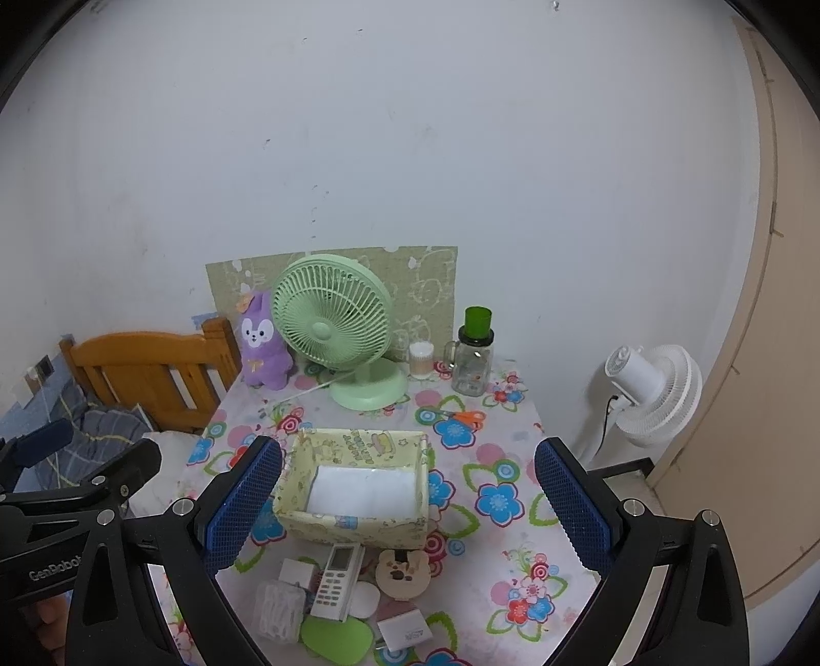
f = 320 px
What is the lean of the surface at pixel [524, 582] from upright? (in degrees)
Approximately 90 deg
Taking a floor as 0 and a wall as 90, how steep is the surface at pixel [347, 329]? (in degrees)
Approximately 82 deg
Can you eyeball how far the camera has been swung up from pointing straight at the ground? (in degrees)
Approximately 60 deg
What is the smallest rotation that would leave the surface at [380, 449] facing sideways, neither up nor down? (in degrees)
Approximately 7 deg
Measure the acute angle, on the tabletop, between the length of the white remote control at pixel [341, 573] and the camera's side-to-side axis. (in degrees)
Approximately 82 deg
